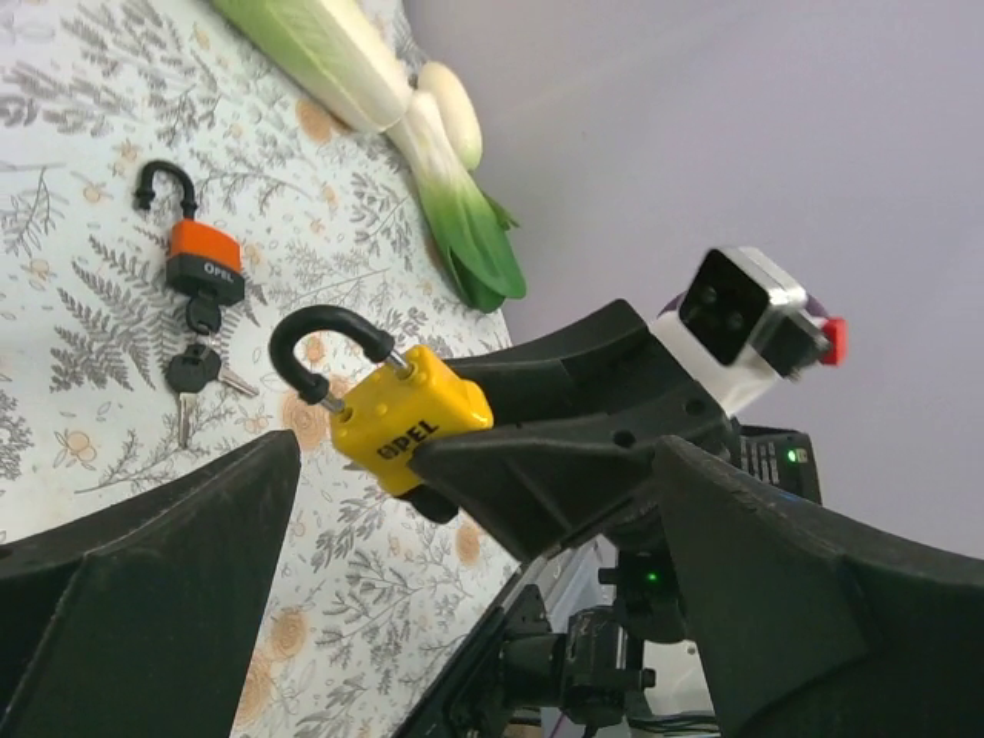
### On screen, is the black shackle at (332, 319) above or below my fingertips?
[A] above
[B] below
A

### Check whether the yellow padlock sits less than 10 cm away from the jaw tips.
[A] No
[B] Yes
B

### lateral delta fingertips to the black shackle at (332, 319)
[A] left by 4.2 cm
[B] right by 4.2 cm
A

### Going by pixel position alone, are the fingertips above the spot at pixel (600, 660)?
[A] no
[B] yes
B

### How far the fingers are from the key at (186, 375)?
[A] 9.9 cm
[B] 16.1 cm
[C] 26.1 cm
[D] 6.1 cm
C

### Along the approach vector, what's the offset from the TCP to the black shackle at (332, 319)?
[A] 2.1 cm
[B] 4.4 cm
B

